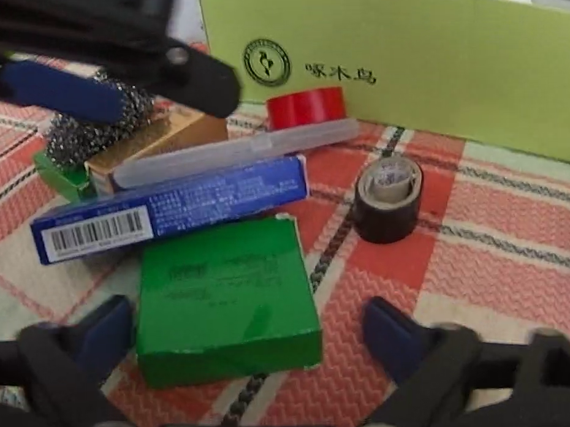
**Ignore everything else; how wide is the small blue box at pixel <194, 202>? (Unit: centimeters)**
Approx. 2.0 centimetres.

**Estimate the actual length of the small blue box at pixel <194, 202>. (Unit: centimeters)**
Approx. 11.1 centimetres.

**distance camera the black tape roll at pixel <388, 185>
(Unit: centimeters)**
Approx. 20.2 centimetres.

